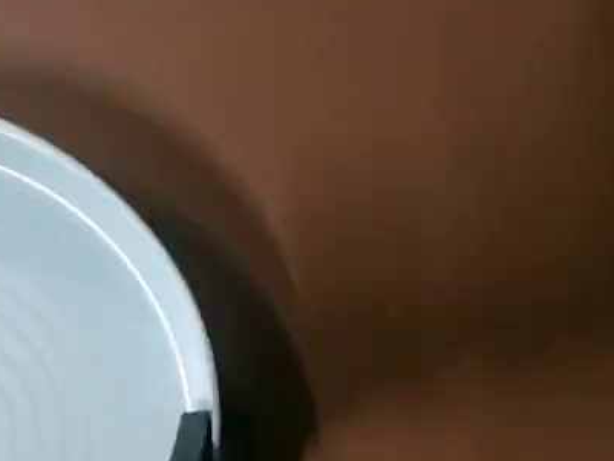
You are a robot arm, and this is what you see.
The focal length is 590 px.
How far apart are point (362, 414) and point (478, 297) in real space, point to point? 44mm
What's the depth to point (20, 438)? 155mm
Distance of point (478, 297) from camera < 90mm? no
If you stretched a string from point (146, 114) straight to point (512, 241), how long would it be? 100mm
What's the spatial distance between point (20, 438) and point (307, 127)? 114mm
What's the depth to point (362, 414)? 162mm
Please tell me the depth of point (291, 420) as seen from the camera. 161mm
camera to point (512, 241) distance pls 160mm
